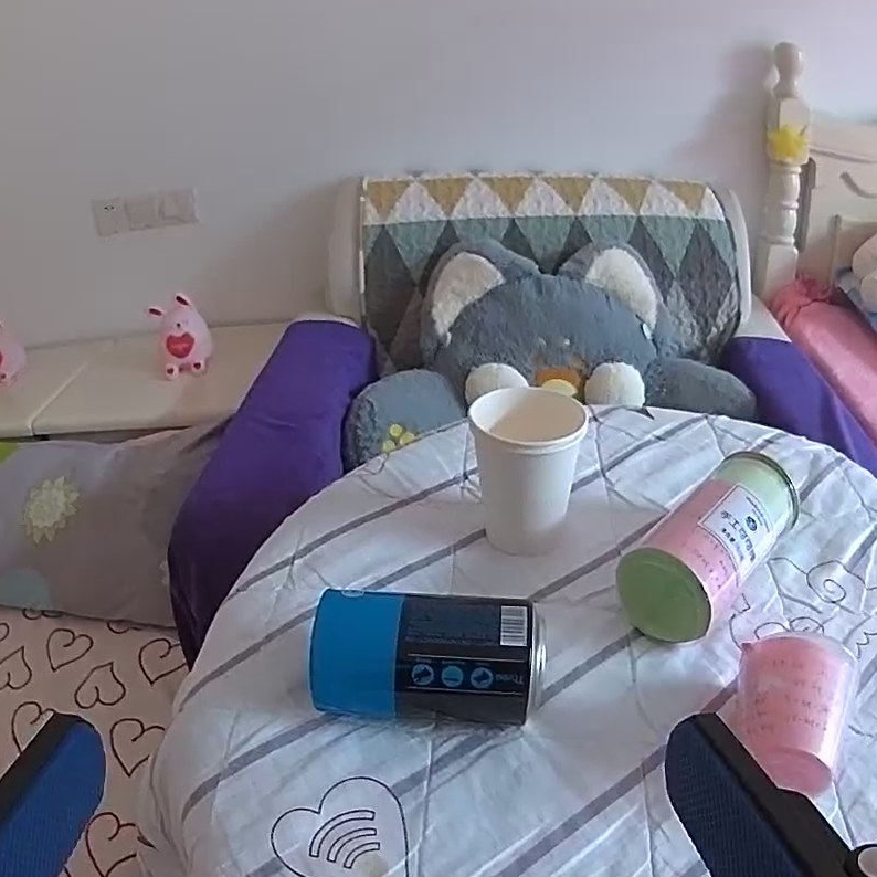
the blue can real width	5.8 cm
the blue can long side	11.0 cm
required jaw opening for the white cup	5.8 cm
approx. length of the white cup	10.5 cm
